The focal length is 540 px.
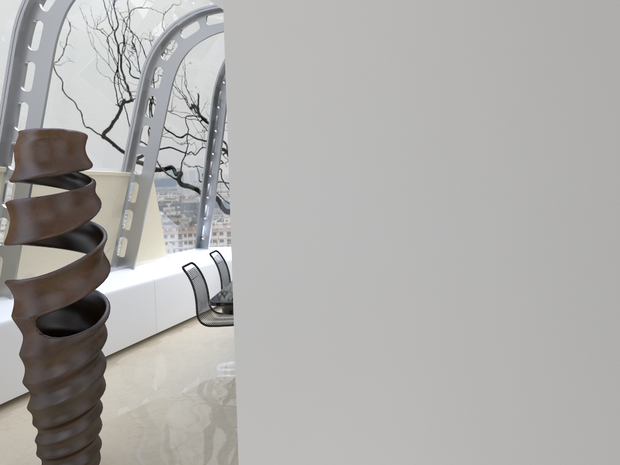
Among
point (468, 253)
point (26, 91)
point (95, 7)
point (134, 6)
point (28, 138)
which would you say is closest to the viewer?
point (468, 253)

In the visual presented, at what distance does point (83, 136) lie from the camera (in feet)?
8.95

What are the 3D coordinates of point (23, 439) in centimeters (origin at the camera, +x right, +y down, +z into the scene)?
(-177, 128, 332)

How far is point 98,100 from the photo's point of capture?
4.86 m

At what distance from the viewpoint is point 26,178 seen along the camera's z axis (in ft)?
8.38

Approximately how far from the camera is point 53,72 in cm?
429

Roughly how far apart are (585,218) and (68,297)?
271cm

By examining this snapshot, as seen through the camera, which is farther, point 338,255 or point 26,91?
point 26,91

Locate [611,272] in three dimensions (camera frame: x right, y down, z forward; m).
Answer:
(0.14, 0.02, 0.24)

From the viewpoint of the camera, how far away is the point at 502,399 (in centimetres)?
26

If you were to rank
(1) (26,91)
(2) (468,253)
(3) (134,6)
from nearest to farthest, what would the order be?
(2) (468,253) → (1) (26,91) → (3) (134,6)

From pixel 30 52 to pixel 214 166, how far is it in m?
3.22

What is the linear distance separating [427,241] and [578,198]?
69 mm

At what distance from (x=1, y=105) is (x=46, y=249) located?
52.0 inches

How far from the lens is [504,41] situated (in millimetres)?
244

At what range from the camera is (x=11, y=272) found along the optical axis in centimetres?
411

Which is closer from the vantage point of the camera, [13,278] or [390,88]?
[390,88]

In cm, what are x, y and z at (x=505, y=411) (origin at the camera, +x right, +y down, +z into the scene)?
(9, 9, 26)

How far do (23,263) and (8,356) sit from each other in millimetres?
937

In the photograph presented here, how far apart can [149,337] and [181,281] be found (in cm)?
72

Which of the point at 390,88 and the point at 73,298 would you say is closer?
the point at 390,88

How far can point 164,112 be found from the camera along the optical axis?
5360 mm

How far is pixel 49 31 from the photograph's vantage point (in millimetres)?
3835
